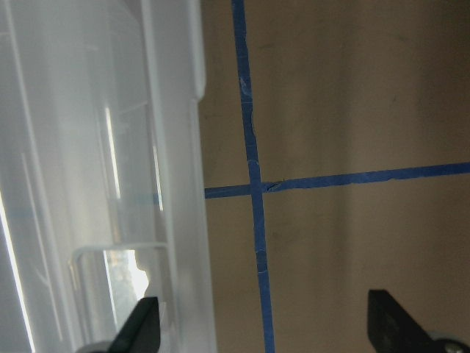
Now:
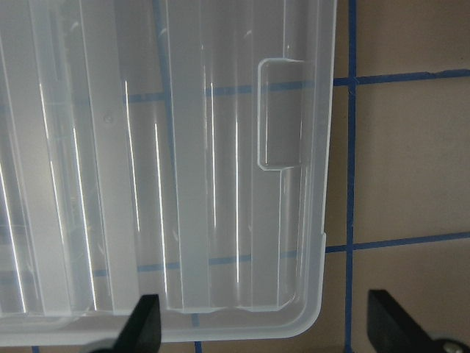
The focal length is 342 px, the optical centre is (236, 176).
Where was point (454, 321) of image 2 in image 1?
out of view
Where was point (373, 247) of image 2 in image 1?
out of view
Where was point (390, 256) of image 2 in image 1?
out of view
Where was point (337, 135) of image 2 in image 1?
out of view
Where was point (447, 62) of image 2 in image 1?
out of view
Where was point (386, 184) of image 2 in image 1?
out of view
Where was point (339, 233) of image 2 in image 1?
out of view
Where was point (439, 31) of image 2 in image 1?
out of view
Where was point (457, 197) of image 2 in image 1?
out of view
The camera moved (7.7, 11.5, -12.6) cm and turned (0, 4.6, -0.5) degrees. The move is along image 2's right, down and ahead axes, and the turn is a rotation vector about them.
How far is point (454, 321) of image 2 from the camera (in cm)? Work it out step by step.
Match in image 1: out of view, so can't triangulate
Depth: about 56.0 cm
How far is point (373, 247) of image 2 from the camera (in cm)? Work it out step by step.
Match in image 1: out of view, so can't triangulate
Depth: about 51.2 cm
